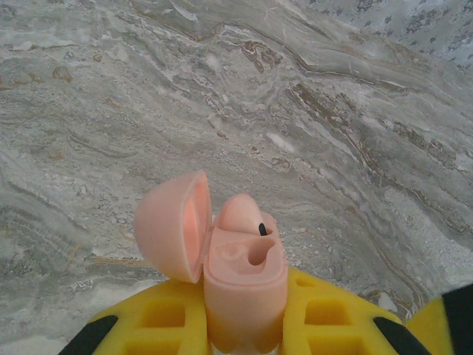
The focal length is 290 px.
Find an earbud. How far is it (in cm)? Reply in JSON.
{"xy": [240, 214], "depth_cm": 8.6}
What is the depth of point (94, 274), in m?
0.184
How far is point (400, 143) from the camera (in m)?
0.380
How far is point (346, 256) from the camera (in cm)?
26.8
